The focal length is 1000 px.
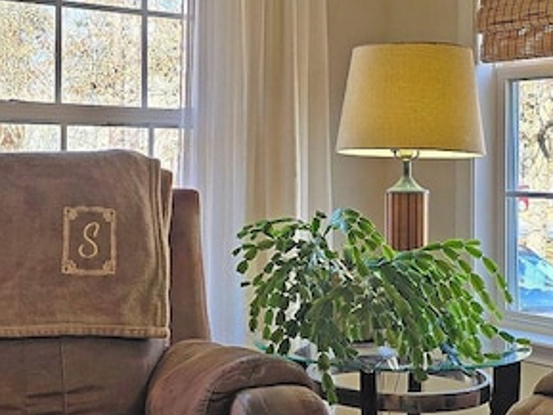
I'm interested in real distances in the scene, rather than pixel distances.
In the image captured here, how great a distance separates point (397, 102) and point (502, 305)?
3.90 ft

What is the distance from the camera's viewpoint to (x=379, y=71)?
7.73 ft

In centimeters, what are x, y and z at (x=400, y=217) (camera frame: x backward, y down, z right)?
(-240, 2, 30)

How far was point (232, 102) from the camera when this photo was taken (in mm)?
2979

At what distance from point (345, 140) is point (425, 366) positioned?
0.70 metres

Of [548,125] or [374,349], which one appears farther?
[548,125]

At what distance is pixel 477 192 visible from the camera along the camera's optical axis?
325 centimetres

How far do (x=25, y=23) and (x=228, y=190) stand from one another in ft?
2.52

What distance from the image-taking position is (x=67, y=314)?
211 centimetres

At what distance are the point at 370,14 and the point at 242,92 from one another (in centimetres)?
72

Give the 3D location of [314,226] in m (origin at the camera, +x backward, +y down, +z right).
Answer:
(-2.09, 0.04, 0.08)

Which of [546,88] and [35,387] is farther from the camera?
[546,88]

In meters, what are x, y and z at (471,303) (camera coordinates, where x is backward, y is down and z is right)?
(-2.06, 0.19, 0.40)

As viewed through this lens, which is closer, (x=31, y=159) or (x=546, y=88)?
(x=31, y=159)

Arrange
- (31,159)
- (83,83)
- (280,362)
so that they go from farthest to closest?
(83,83) > (31,159) > (280,362)

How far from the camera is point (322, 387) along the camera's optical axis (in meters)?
1.97

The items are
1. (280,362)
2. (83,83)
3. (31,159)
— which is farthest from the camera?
(83,83)

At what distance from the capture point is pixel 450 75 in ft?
7.70

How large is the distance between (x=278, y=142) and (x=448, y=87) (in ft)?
2.77

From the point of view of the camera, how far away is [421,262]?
6.75 ft

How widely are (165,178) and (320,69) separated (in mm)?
1016

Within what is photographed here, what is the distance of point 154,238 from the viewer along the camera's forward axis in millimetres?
2239

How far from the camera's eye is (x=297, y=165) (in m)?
3.12
